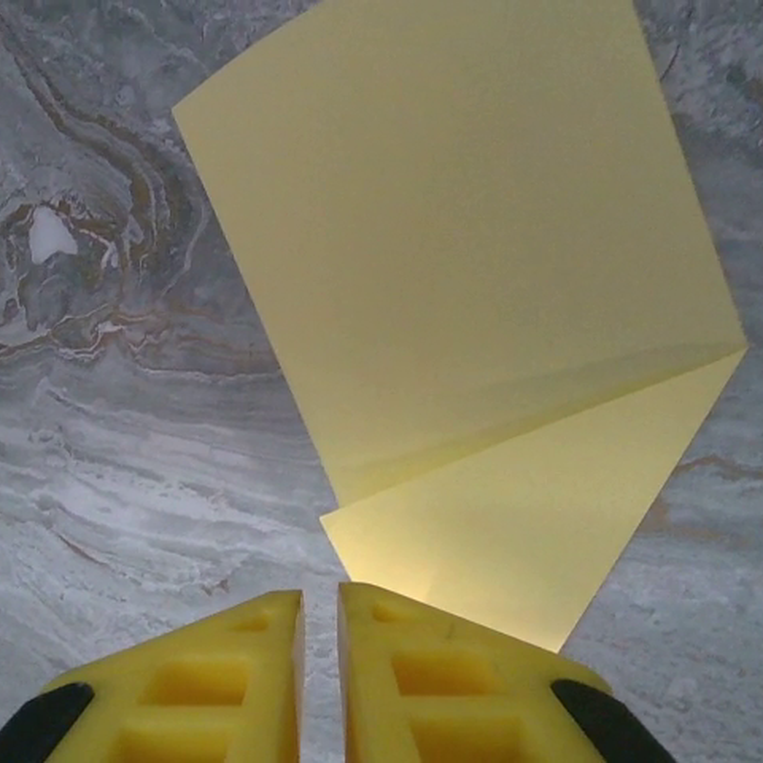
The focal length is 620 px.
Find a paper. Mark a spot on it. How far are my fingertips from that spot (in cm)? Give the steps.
Where the fingertips would meet: at (322, 617), depth ≈ 9.3 cm
Paper: at (449, 186), depth ≈ 14.5 cm
Ahead = object depth − fingertip depth = 14.5 − 9.3 = 5.2 cm
Right of the fingertips ≈ 3.0 cm
Down from the fingertips ≈ -8.1 cm
Distance = √(ahead² + right² + down²) = √(5.2² + 3.0² + (-8.1)²) = 10.1 cm
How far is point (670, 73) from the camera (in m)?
0.122
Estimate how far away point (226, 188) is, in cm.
17.1
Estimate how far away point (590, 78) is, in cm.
12.8
